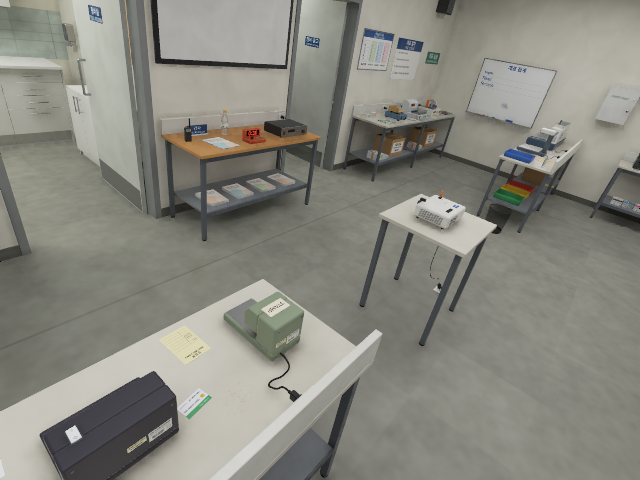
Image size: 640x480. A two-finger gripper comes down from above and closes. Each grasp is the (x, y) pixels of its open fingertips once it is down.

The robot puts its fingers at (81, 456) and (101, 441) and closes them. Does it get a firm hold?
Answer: No

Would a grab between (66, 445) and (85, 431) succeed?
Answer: Yes

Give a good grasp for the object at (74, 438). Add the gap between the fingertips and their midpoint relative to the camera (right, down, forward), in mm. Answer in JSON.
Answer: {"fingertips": [[62, 441], [84, 430]], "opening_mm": 39, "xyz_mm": [-529, 421, 767]}

